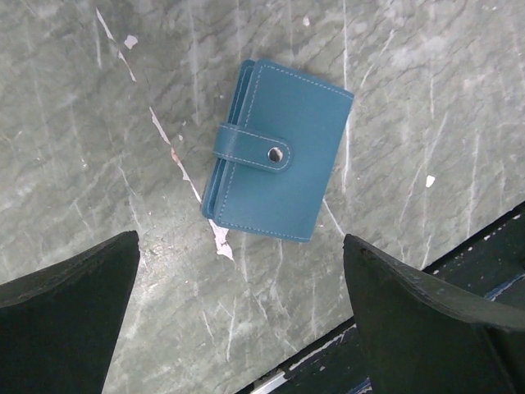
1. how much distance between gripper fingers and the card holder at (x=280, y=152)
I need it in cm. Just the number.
8.7
